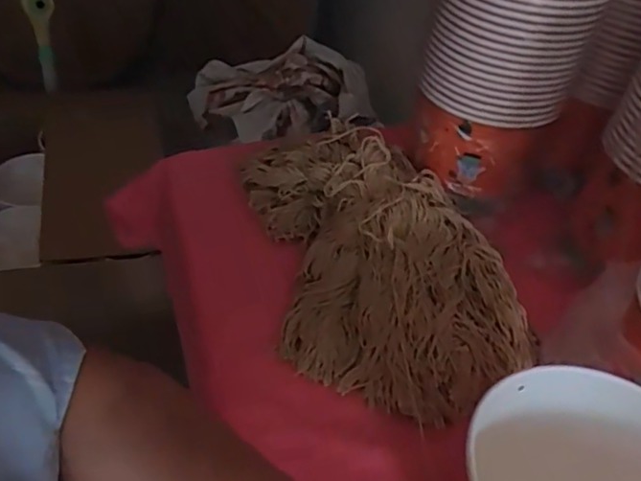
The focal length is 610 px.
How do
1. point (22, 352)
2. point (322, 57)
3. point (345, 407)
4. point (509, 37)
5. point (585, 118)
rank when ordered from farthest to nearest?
point (322, 57)
point (585, 118)
point (509, 37)
point (345, 407)
point (22, 352)

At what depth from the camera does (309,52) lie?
1168 mm

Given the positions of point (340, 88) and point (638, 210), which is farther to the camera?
point (340, 88)

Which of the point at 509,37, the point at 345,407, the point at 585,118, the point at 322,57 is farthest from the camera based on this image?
the point at 322,57

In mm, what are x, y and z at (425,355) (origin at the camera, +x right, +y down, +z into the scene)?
(85, 94, 501)

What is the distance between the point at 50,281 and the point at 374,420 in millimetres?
641

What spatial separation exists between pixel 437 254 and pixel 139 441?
1.068 feet

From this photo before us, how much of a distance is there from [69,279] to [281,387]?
1.826 feet

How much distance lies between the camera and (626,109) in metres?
0.60

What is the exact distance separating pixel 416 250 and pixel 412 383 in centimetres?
13.1

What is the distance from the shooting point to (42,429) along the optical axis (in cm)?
35.9

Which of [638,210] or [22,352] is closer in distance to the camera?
[22,352]

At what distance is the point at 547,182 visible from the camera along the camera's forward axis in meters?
0.70

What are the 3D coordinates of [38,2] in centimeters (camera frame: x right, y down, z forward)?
(-61.1, -51.7, 128.9)

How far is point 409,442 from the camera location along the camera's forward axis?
0.49m

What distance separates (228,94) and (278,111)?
0.11m

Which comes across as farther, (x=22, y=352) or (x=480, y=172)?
(x=480, y=172)

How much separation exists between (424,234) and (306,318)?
0.14 m

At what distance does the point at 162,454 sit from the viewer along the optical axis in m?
0.36

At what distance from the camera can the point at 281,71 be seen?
3.859 feet

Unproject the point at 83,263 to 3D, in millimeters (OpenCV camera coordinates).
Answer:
(-377, 36, 949)

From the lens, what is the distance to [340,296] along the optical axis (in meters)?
0.56

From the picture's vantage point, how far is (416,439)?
487 mm
